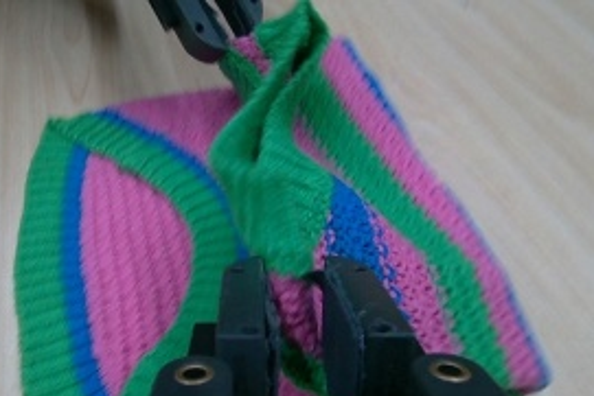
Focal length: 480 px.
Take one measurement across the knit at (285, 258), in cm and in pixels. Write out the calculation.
True size ≈ 16.2 cm
Edges: (22, 384), (441, 184)
Size in the image = sqrt((441 - 22)^2 + (384 - 184)^2) = 464 px
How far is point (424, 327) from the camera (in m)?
0.14
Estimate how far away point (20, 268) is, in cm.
17.4
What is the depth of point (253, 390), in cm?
7.5
